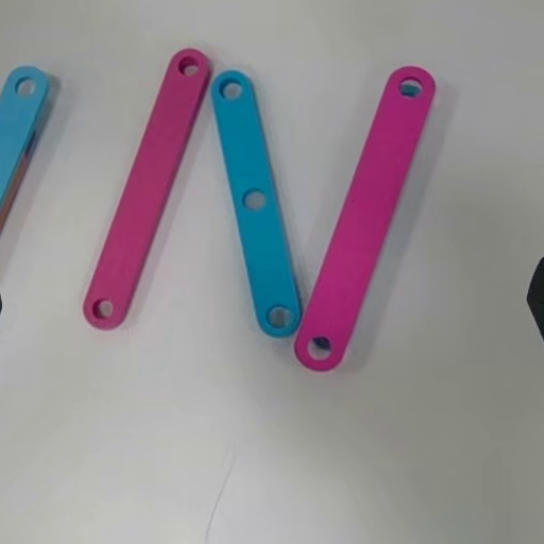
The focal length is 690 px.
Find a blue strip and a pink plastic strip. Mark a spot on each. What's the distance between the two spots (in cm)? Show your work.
Blue strip: at (232, 86), depth ≈ 30.2 cm
Pink plastic strip: at (133, 230), depth ≈ 29.2 cm
Gap across the image ≈ 7.7 cm
Depth gap = 30.2 − 29.2 = 1.0 cm
Straight-line distance = √(gap across the image² + depth gap²) = √(7.7² + 1.0²) = 7.8 cm
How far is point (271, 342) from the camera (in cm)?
28.2
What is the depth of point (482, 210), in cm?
27.8
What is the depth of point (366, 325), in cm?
27.7
